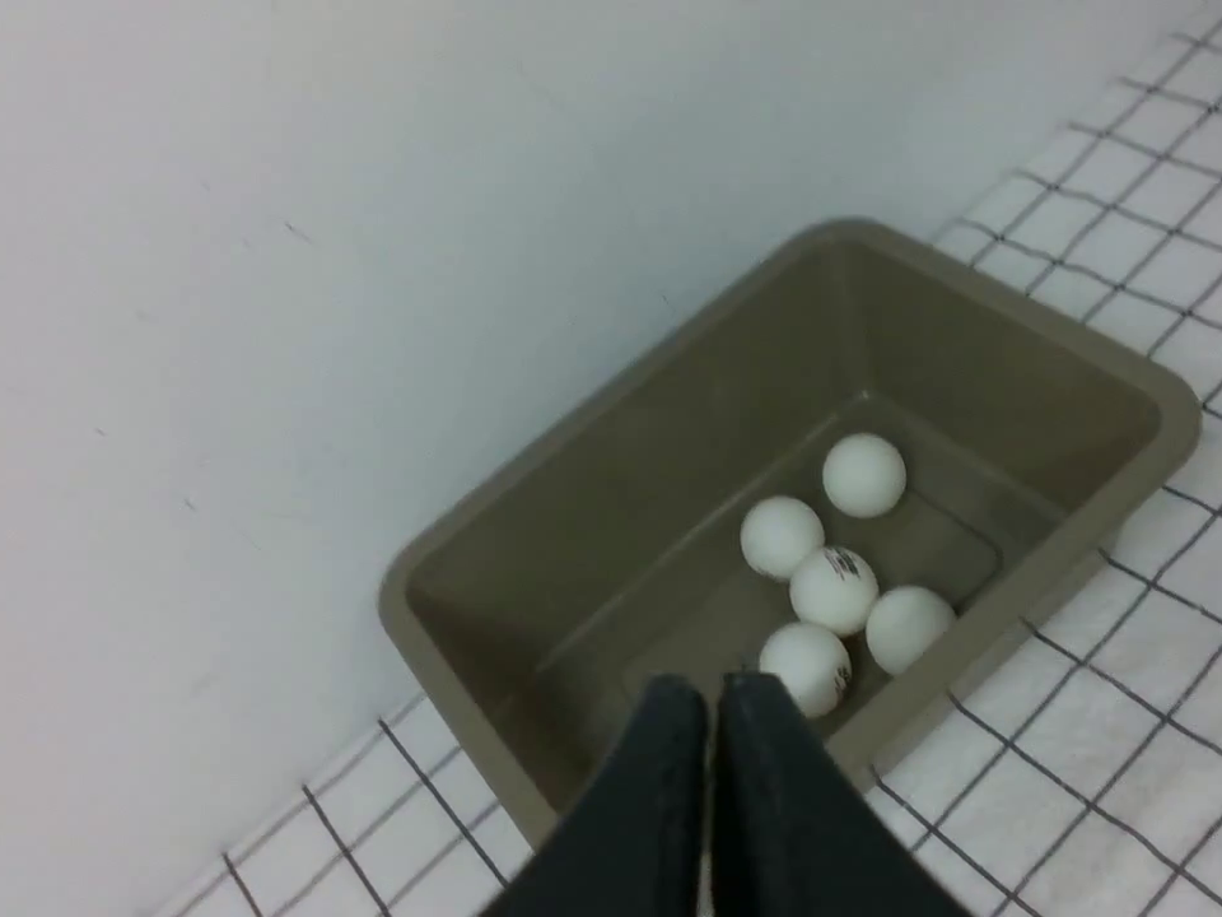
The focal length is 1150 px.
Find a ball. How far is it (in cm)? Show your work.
Location: (834, 581)
Endpoints: (794, 572), (870, 604)
Apparent span = sqrt((870 - 794)^2 + (604 - 572)^2) = 82 px
Real span ≈ 3.7 cm
Depth = focal length * real span / apparent span = 1150 * 3.7 / 82 = 51.9 cm
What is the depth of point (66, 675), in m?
0.475
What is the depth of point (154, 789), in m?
0.527
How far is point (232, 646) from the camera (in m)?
0.518
